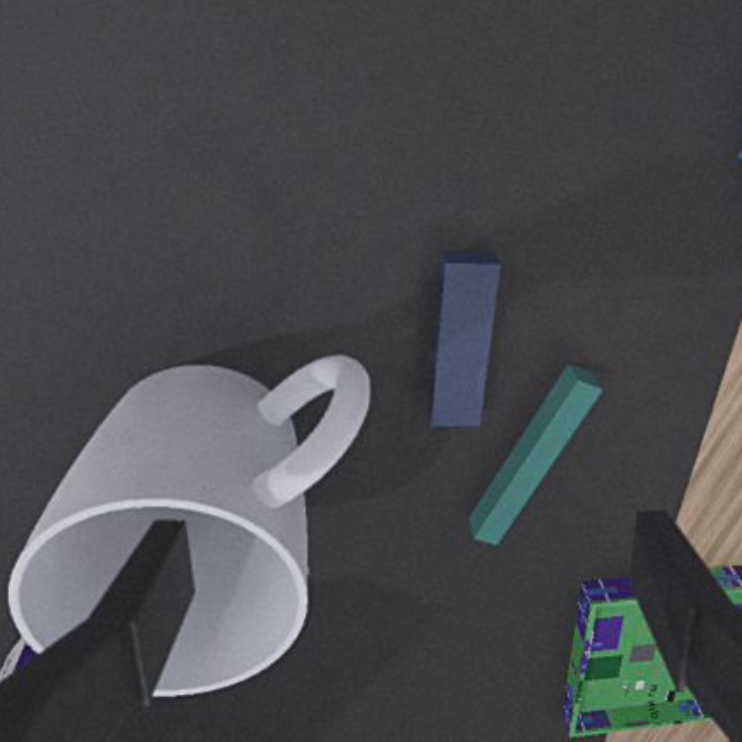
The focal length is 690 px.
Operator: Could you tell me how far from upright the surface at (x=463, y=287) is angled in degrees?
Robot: About 90°
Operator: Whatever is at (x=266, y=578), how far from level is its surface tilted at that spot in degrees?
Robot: About 86°
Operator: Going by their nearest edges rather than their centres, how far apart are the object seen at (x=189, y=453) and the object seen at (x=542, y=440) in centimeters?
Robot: About 7.4 cm
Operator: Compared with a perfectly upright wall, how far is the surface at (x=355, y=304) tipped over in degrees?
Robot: About 90°
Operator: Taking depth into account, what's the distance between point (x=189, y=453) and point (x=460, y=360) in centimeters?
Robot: About 9.2 cm
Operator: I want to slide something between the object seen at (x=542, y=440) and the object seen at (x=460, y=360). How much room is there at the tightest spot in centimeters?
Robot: About 2.2 cm
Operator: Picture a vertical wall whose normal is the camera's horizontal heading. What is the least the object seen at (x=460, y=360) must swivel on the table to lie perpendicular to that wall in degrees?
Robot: About 6°
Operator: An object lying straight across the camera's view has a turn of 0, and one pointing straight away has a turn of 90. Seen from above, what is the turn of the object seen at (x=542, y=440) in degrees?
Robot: About 67°
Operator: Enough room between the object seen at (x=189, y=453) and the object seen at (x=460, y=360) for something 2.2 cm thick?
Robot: Yep
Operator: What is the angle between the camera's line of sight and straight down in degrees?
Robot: About 33°
